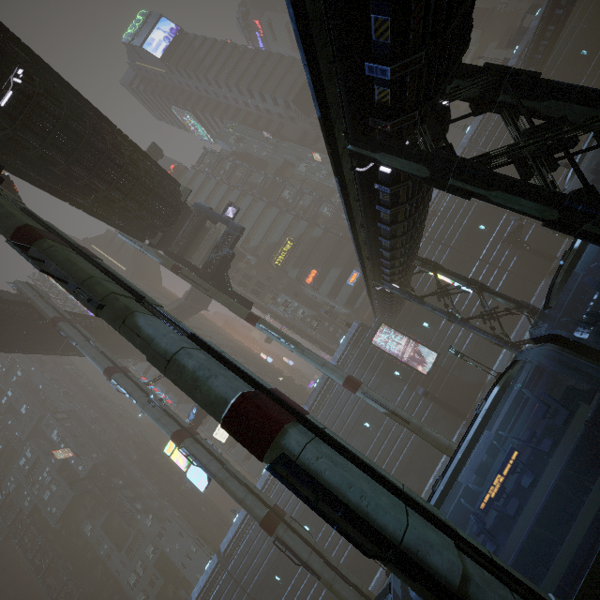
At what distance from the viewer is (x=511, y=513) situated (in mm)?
8078

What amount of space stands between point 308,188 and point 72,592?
79.0m

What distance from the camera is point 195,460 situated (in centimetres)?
2188

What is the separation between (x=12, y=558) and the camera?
212 ft

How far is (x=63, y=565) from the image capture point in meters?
50.1

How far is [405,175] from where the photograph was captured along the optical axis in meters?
8.97

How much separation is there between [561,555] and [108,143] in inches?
1026

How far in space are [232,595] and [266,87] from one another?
7537cm

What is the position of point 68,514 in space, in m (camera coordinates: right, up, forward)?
(-41.09, -38.09, 53.34)

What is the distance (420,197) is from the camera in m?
11.1

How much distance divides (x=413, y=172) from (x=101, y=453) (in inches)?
2739

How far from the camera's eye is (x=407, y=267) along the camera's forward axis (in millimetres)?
17859

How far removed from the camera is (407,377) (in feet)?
103

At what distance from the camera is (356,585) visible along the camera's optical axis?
18.6 meters

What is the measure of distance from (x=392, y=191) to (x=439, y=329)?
2561 cm

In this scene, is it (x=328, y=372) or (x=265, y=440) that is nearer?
(x=265, y=440)

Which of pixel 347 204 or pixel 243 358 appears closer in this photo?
pixel 347 204

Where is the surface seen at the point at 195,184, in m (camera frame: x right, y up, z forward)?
(-20.21, 22.38, 58.00)

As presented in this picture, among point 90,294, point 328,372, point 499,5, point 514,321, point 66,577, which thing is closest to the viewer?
point 90,294

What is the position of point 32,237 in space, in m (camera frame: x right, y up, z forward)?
(-7.89, 1.84, 8.84)

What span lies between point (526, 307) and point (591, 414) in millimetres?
9697

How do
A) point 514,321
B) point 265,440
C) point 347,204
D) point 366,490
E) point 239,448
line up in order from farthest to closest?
1. point 239,448
2. point 514,321
3. point 347,204
4. point 265,440
5. point 366,490

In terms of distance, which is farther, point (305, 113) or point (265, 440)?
point (305, 113)
